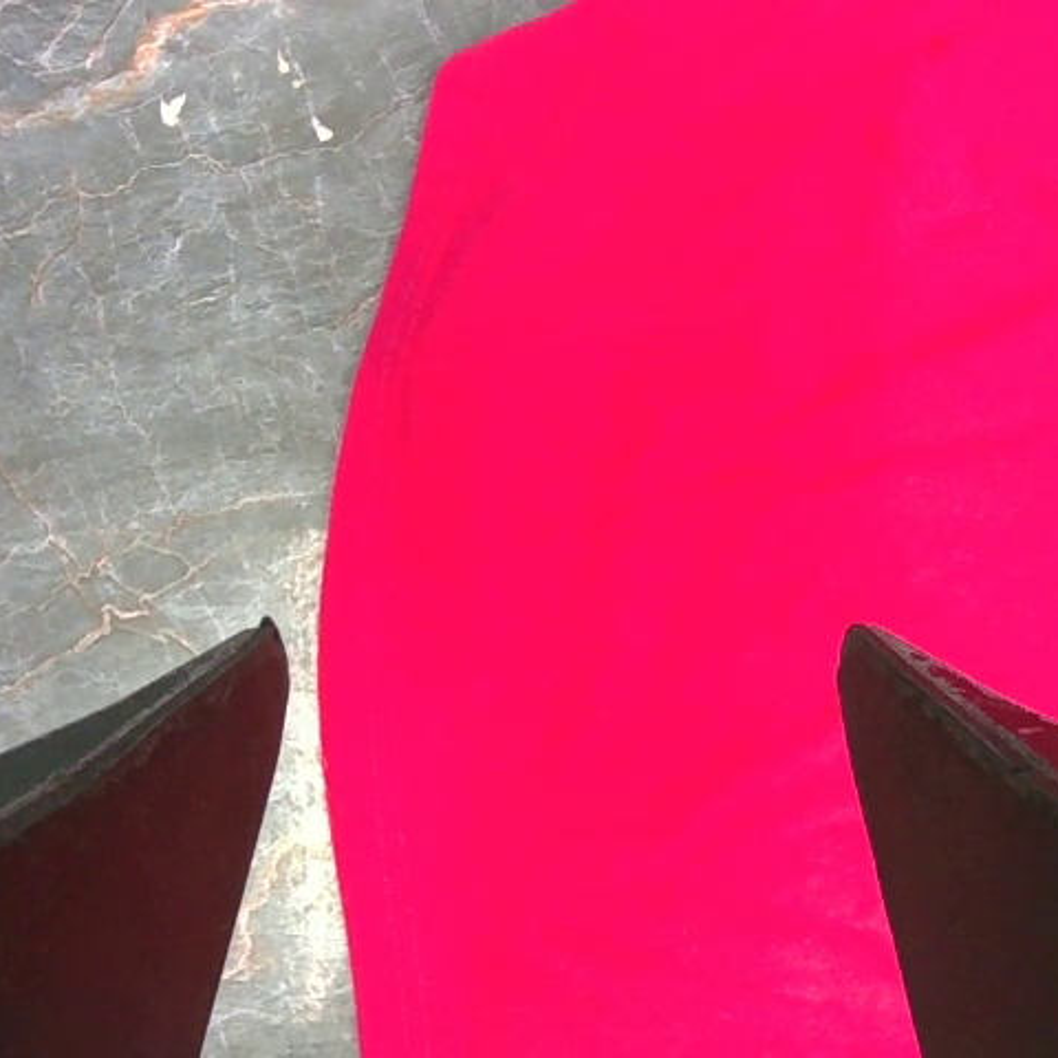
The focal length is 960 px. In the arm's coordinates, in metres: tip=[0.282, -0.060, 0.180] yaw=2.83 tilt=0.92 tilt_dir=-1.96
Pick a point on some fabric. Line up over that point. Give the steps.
Fabric: pixel (940, 318)
Where the gripper would land: (514, 602)
Gap right in the image ≈ 0.148 m
Gap up in the image ≈ 0.098 m
Image right, in the arm's axes = (cos(yaw), sin(yaw)) = (cos(2.83), sin(2.83)) = (-0.952, 0.307)
Image up, in the arm's axes = (-sin(yaw), cos(yaw)) = (-0.307, -0.952)
Move = gap right × image right + gap up × image up = 0.148 × (-0.952, 0.307) + 0.098 × (-0.307, -0.952) = (-0.171, -0.048) m
Target = tip + move = (0.282, -0.060) + (-0.171, -0.048) = (0.111, -0.108) m
Length of the move = √((-0.171)² + (-0.048)²) = 0.178 m
Lined up already (within 0.02 m)? 0.178 ≥ 0.02, so no
